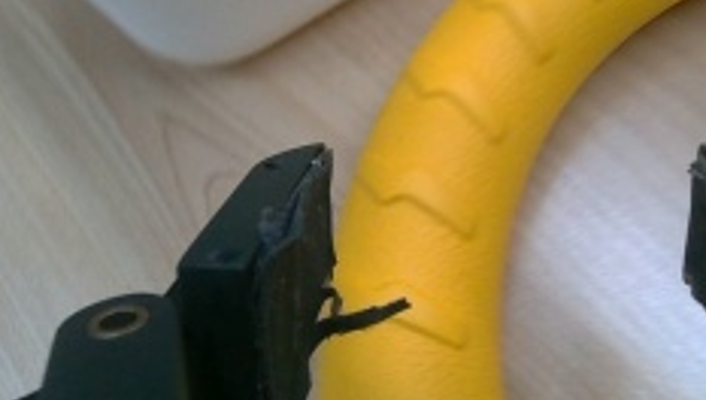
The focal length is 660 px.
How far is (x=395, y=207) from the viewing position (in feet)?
0.470

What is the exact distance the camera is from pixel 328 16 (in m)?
0.217

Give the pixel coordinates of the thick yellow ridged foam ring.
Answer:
(449, 246)

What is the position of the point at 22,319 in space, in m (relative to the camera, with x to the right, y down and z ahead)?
(-0.094, 0.034, 0.210)

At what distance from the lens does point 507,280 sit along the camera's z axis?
0.565 ft

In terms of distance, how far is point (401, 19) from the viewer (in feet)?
0.684

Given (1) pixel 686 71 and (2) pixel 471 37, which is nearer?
(2) pixel 471 37

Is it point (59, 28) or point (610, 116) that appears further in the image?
point (59, 28)

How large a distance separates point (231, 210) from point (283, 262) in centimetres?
1.0

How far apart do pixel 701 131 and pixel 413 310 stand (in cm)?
9.9

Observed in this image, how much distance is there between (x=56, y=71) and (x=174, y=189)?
0.231ft

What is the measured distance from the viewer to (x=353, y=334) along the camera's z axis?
0.136 metres

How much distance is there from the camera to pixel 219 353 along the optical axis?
7.4 centimetres

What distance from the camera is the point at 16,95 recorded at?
0.243 m

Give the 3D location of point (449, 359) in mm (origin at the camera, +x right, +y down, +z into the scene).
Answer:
(20, 32, 133)

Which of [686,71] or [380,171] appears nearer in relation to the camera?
[380,171]

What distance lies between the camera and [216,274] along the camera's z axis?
7.1 cm

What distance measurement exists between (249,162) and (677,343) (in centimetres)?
13.1
